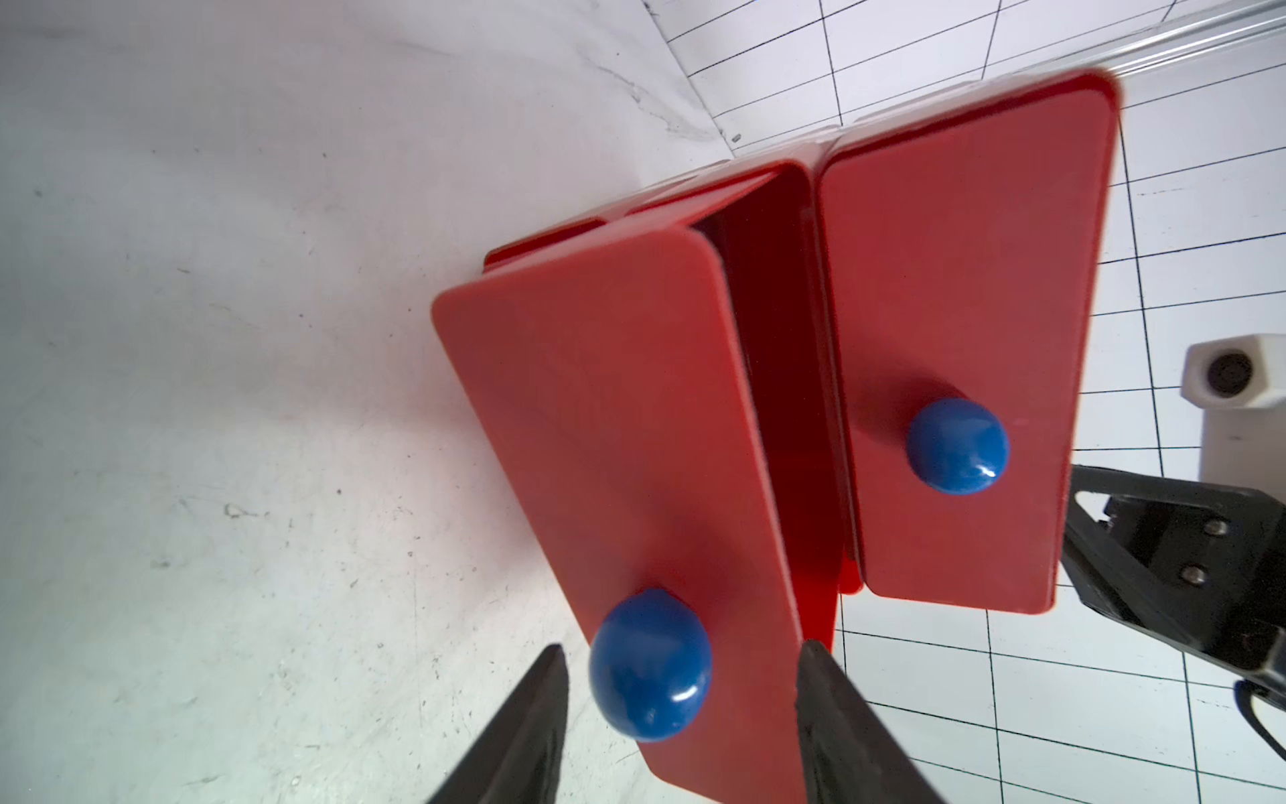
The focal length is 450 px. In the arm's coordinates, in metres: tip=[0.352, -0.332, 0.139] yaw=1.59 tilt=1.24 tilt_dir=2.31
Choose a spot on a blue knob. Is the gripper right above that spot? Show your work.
Blue knob: pixel (650, 651)
Going straight down, the gripper lands at: (625, 652)
Error right in the image ≈ 0.004 m
Error up in the image ≈ 0.000 m
Image right, in the arm's axes = (cos(yaw), sin(yaw)) = (cos(1.59), sin(1.59)) = (-0.019, 1.000)
Image up, in the arm's axes = (-sin(yaw), cos(yaw)) = (-1.000, -0.019)
Move = error right · image right + error up · image up = 0.004 · (-0.019, 1.000) + 0.000 · (-1.000, -0.019) = (0.000, 0.004) m
Goal = tip + move = (0.352, -0.332) + (0.000, 0.004) = (0.352, -0.328) m
Distance to move = √(0.000² + 0.004²) = 0.004 m
Lined up (within 0.02 m)? 0.004 < 0.02, so yes
